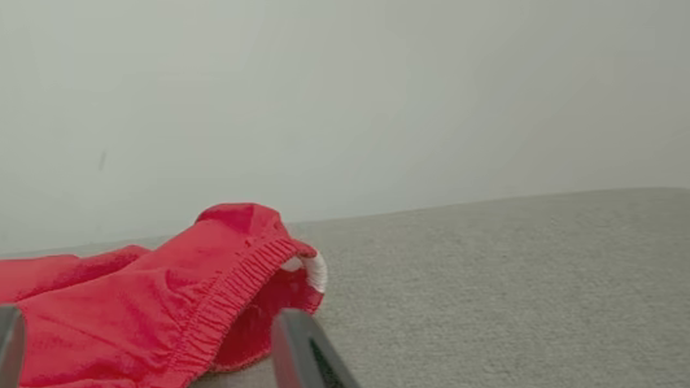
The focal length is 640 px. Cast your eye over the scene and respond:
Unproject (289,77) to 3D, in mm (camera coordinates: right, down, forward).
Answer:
(-49, -101, 573)

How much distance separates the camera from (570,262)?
37.7cm

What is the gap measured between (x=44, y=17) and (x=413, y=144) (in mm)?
345

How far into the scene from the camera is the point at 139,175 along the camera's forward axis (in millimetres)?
583

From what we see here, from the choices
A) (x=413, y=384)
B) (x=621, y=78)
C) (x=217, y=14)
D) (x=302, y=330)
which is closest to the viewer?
(x=302, y=330)

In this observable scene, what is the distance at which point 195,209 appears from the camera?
1.993ft

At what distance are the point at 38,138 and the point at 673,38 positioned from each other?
55.0 centimetres

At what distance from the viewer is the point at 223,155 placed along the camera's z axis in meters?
0.591

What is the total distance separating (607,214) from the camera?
443mm

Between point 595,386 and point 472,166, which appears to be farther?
point 472,166

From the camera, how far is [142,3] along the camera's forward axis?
522 mm

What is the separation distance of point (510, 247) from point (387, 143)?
0.788 ft

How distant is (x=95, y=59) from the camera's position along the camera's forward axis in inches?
20.94

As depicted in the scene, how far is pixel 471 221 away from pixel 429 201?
0.217 metres

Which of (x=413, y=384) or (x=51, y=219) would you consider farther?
(x=51, y=219)

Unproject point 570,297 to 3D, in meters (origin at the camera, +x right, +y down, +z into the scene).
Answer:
(0.103, 0.050, 0.342)

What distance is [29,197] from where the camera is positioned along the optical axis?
57.0 cm

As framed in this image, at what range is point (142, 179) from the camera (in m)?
0.585

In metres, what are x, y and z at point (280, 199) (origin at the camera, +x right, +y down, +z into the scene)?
(-0.061, 0.006, 0.621)

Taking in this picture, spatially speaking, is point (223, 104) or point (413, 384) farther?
point (223, 104)

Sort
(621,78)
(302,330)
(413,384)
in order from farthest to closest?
1. (621,78)
2. (413,384)
3. (302,330)

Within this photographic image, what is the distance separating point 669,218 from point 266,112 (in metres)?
0.304

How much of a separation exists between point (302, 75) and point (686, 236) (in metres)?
0.301
